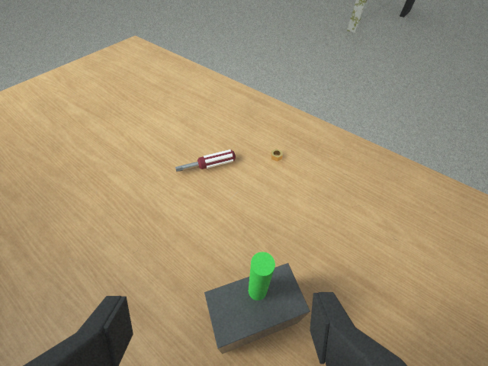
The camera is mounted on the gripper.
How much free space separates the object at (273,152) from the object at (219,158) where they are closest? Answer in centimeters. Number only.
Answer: 5.4
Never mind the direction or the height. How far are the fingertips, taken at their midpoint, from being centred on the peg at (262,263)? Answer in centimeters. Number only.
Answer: 4.1
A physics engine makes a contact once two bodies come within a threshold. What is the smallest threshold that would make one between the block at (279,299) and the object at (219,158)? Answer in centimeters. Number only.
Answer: 17.7
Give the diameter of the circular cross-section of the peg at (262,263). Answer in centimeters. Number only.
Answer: 1.6
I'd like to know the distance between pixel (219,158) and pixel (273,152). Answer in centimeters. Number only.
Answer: 8.3
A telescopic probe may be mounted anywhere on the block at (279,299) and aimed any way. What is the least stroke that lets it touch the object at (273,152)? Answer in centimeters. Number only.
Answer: 17.6
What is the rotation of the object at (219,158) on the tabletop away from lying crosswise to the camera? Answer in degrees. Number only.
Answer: 19
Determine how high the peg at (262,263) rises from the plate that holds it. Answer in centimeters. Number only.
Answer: 6.5
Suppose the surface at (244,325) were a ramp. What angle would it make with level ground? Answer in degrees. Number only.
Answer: 0
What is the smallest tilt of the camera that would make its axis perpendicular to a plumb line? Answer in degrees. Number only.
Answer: 53
